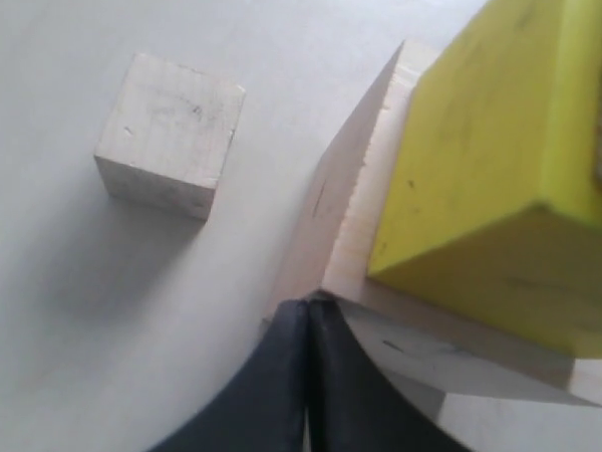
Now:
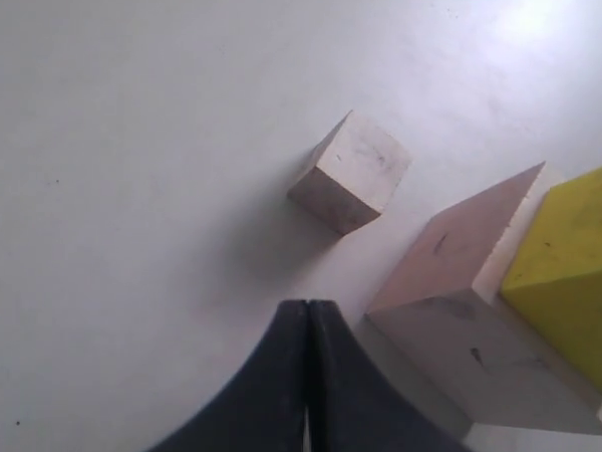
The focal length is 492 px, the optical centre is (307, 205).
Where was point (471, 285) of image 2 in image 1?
[321, 284]
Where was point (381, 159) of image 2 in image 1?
[197, 110]
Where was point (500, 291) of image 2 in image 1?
[368, 275]
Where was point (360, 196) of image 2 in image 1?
[176, 176]
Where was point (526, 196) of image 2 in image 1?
[384, 105]
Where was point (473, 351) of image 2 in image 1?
[385, 342]
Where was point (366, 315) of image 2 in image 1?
[264, 320]
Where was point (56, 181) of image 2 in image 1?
out of view
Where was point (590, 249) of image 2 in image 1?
[452, 189]
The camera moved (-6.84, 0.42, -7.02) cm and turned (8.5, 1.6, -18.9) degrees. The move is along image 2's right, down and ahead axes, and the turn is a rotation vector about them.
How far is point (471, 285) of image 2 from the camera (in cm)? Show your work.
In image 1: (321, 284)
Lens distortion: small
With the camera's turn undone = (321, 284) rotated by (-8.5, -1.6, 18.9) degrees = (268, 358)
Shift in x = 268 - 471 = -203 px
Pixels from centre = 268 - 307 = -39 px
Depth = (focal length * move right - pixels from centre * move ahead) / shift = (492 * (-6.84) - (-39) * (-7.02)) / (-203) = (-3365.28 - 273.78) / (-203) = -3639.06 / (-203) = 17.9 cm
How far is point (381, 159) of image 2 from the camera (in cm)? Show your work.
In image 1: (197, 110)
Lens distortion: small
With the camera's turn undone = (197, 110) rotated by (-8.5, -1.6, 18.9) degrees = (210, 151)
Shift in x = 210 - 381 = -171 px
Pixels from centre = 210 - 307 = -97 px
Depth = (focal length * move right - pixels from centre * move ahead) / shift = (492 * (-6.84) - (-97) * (-7.02)) / (-171) = (-3365.28 - 680.94) / (-171) = -4046.22 / (-171) = 23.7 cm
